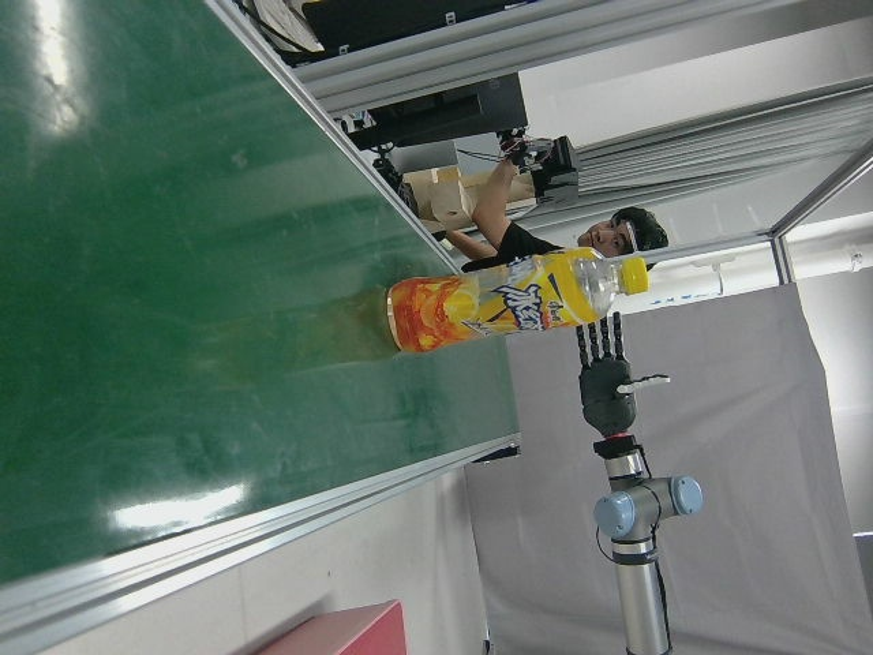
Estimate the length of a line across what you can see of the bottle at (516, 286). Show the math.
True size ≈ 6.0 cm
Endpoints: (512, 263), (523, 328)
Apparent size = √((523 − 512)² + (328 − 263)²) = 66 px
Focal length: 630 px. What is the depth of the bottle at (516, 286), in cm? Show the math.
Distance = focal length × true size ÷ apparent size = 630 × 6.0 ÷ 66 = 57.3 cm
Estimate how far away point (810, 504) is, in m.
1.560
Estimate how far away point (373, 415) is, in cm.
46.9
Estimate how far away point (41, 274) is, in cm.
18.5
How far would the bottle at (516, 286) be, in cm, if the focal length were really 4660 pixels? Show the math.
Distance = focal length × true size ÷ apparent size = 4660 × 6.0 ÷ 66 = 423.6 cm
